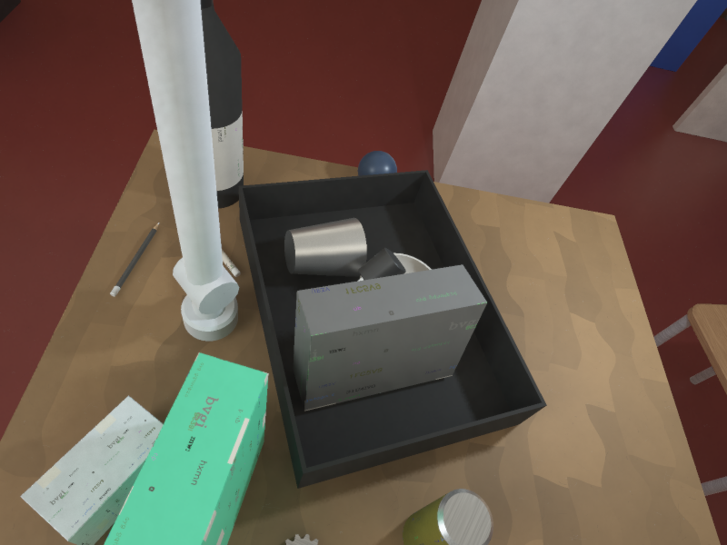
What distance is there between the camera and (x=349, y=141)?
205.4cm

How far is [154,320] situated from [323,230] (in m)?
0.251

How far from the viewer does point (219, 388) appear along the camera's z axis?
386 mm

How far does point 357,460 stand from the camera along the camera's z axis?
51.0 cm

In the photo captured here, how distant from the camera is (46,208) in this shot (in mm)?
1586

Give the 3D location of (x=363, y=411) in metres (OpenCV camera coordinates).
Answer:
(-0.001, 0.175, 0.608)

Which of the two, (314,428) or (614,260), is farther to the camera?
(614,260)

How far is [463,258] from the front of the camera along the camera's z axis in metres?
0.706

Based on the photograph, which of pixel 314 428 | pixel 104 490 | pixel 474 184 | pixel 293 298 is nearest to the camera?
pixel 104 490

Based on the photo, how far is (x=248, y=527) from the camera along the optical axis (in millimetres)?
515

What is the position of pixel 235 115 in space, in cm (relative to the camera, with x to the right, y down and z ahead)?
(-16.9, -20.7, 63.6)

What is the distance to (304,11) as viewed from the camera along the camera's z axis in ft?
8.469

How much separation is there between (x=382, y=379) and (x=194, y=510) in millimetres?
293

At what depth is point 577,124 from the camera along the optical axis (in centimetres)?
166.3

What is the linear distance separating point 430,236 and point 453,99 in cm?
130.4

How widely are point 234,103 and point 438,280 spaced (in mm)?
344

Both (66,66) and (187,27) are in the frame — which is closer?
(187,27)
